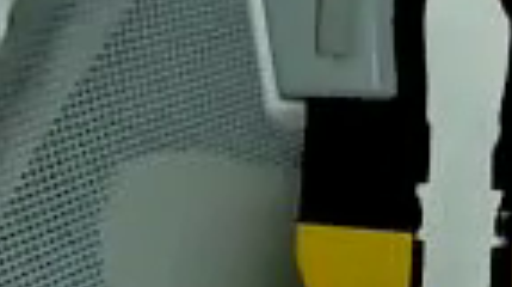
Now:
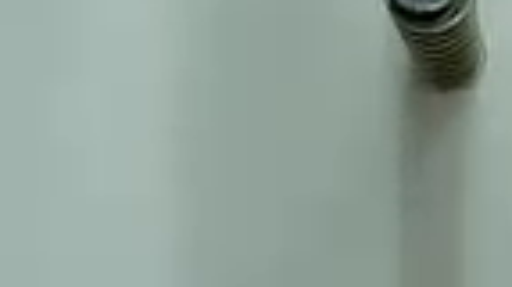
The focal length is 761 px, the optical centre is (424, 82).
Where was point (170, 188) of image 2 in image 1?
out of view
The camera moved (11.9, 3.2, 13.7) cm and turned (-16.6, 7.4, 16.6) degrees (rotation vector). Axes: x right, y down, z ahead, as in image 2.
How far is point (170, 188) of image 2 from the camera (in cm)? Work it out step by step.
Same point in image 1: out of view, so can't triangulate
Depth by eye ≈ 18.4 cm
